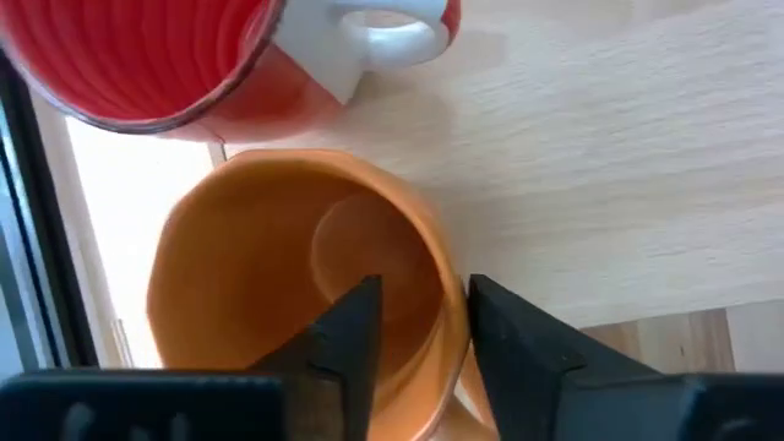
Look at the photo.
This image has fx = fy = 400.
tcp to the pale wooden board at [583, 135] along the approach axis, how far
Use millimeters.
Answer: Approx. 78 millimeters.
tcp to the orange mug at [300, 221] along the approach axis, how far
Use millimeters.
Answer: Approx. 57 millimeters.
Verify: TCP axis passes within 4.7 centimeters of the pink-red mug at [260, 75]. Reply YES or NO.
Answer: NO.
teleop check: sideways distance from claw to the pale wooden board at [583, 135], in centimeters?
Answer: It comes to 7.1 centimeters right.
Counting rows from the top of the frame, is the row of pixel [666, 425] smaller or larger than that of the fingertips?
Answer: The row number is larger for pixel [666, 425].
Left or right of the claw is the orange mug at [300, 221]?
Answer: My answer: left.
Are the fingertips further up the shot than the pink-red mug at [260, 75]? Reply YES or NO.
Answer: NO.
